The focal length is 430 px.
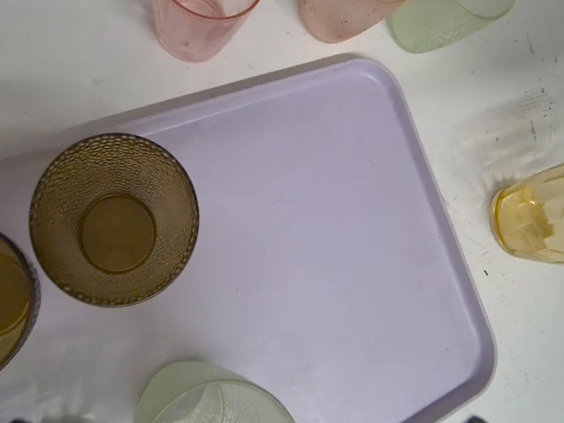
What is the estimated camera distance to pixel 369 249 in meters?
0.36

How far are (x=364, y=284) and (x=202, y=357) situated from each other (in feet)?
0.44

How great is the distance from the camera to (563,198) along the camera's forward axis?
0.34 m

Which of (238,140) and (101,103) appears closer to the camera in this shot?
(101,103)

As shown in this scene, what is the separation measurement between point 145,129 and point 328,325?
0.630 feet

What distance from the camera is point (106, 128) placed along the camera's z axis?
297mm

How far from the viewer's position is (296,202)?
0.34m

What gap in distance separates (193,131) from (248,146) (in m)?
0.04

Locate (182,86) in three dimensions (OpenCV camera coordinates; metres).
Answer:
(-0.077, -0.089, 0.321)

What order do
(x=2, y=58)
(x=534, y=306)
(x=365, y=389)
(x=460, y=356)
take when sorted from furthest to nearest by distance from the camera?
1. (x=534, y=306)
2. (x=460, y=356)
3. (x=365, y=389)
4. (x=2, y=58)

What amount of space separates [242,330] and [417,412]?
15.3cm

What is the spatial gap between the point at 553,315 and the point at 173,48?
39.3 centimetres

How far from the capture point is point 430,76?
1.331 ft

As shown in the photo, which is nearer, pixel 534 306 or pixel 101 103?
pixel 101 103

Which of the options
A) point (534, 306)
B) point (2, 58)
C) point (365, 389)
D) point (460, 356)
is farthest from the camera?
point (534, 306)

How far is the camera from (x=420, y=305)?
36.7 centimetres

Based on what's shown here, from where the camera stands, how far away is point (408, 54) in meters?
0.40

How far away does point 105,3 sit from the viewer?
1.008 feet

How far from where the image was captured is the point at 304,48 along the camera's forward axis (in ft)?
1.19

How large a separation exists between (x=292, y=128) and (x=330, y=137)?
0.03 meters

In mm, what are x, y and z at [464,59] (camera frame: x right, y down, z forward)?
(170, -135, 423)

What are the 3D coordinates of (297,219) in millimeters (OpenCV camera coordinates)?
(10, 5, 338)

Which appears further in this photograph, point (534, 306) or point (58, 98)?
point (534, 306)
